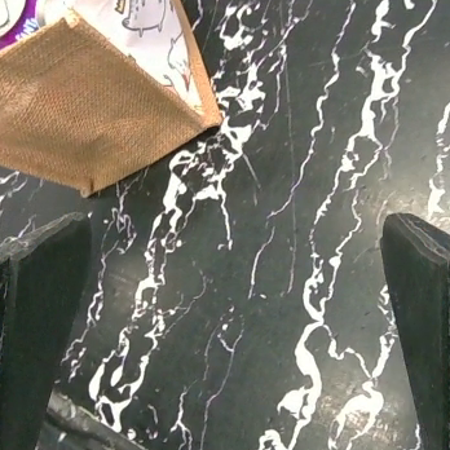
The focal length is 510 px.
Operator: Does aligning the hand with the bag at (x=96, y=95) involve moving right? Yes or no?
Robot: No
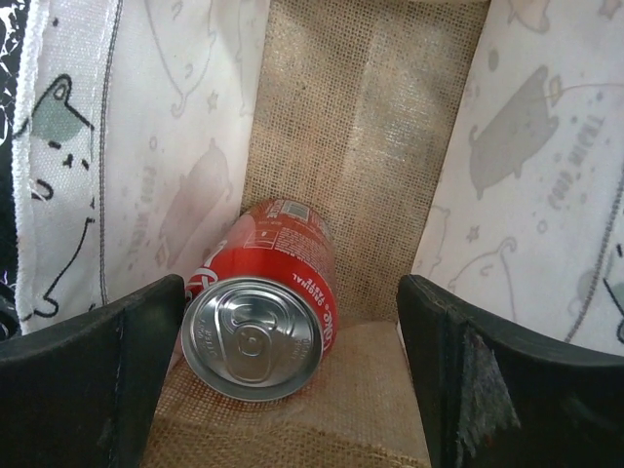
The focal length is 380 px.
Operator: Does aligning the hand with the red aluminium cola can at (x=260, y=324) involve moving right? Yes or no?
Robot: No
